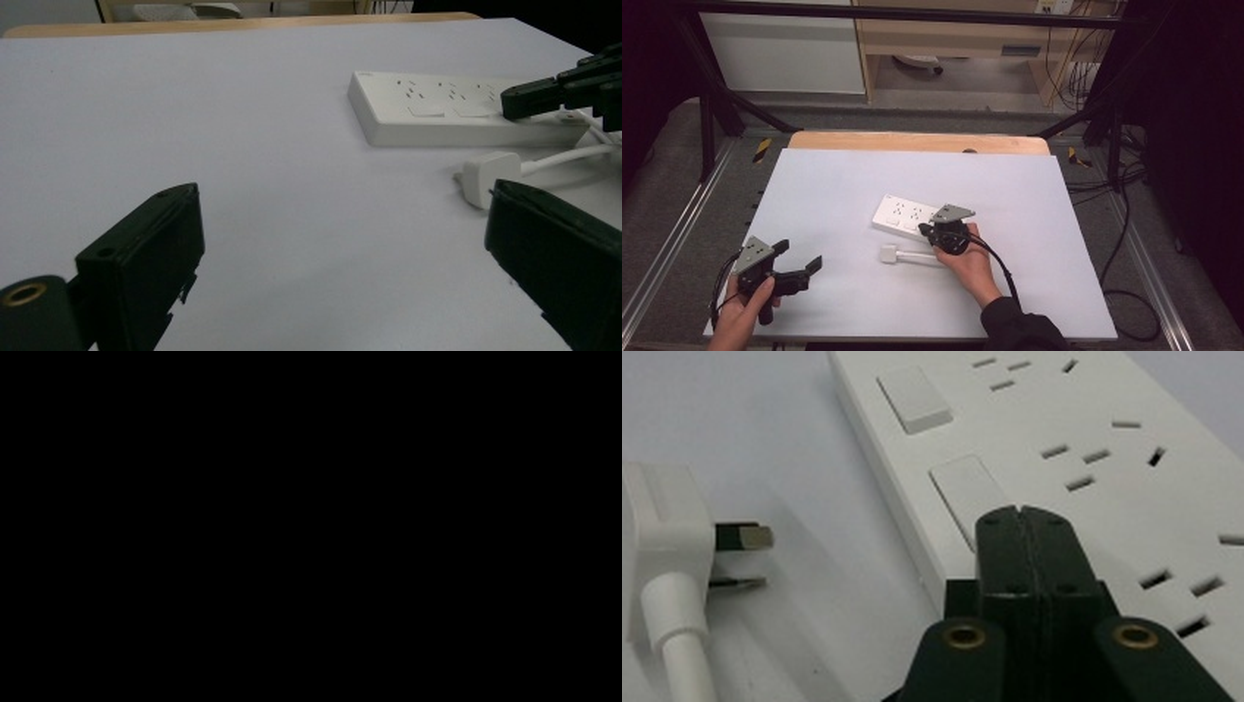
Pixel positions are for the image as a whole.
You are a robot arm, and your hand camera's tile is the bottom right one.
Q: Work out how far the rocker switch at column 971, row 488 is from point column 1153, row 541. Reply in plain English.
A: Straight-line distance, the rocker switch at column 971, row 488 to point column 1153, row 541: 1.8 in.
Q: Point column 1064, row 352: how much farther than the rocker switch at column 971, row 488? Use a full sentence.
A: Depth-wise, point column 1064, row 352 exceeds the rocker switch at column 971, row 488 by 1.3 in.
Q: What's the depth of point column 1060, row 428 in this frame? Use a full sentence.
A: The range from the camera to point column 1060, row 428 is 5.5 in.
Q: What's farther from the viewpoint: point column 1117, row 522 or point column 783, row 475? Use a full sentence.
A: Between point column 1117, row 522 and point column 783, row 475, the more distant from the lens is point column 783, row 475.
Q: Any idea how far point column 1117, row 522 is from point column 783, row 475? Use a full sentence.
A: The distance of point column 1117, row 522 from point column 783, row 475 is about 4.2 in.
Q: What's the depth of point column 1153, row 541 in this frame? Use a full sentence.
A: The depth of point column 1153, row 541 is 4.6 in.
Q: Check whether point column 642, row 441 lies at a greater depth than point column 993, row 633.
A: yep
